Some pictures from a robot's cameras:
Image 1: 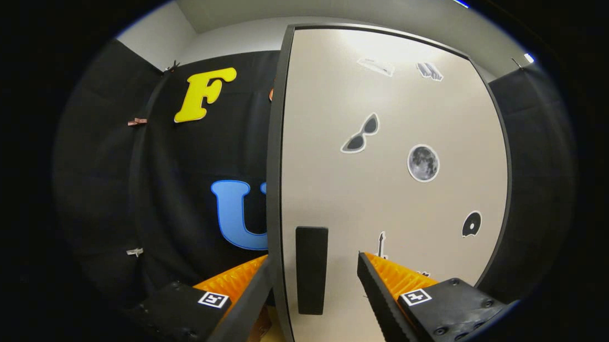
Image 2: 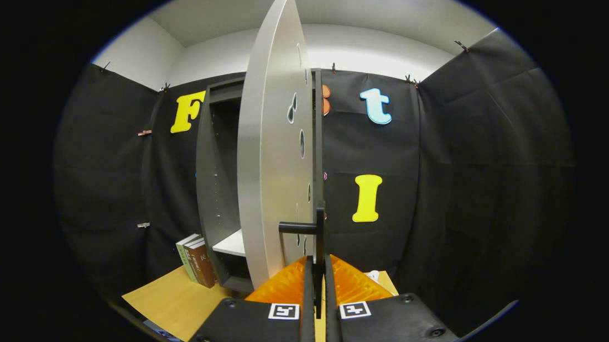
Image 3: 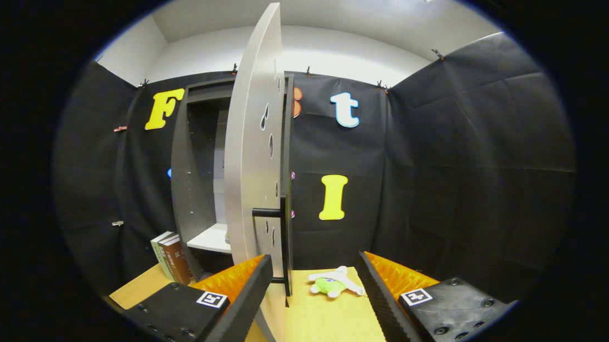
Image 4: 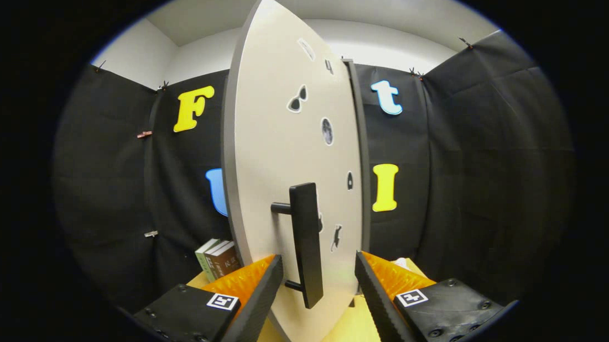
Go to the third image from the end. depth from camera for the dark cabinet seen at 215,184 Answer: 51.2 centimeters
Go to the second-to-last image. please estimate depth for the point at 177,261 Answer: 51.1 centimeters
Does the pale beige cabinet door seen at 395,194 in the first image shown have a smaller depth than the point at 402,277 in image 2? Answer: yes
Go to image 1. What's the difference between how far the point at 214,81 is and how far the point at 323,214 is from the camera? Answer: 45.5 centimeters
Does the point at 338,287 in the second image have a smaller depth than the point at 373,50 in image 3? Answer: yes
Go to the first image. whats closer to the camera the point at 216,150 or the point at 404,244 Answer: the point at 404,244
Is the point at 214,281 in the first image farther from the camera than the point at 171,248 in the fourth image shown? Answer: no
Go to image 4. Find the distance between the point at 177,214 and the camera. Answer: 78.1 centimeters
